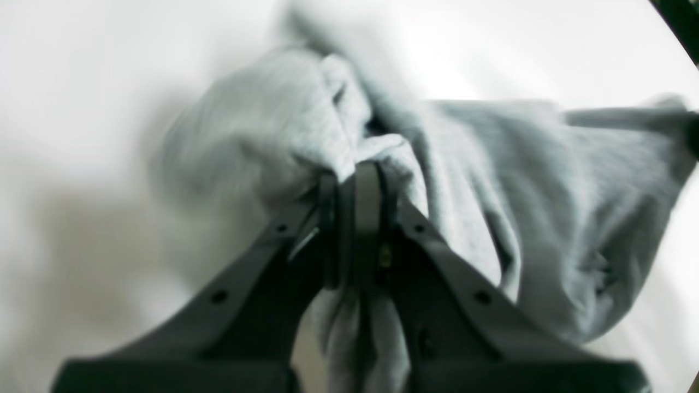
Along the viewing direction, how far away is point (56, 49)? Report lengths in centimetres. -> 24.6 cm
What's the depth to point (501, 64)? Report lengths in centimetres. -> 32.8 cm
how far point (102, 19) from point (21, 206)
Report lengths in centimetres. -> 17.9 cm
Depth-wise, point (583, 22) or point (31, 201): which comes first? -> point (31, 201)
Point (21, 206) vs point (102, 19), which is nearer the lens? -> point (21, 206)
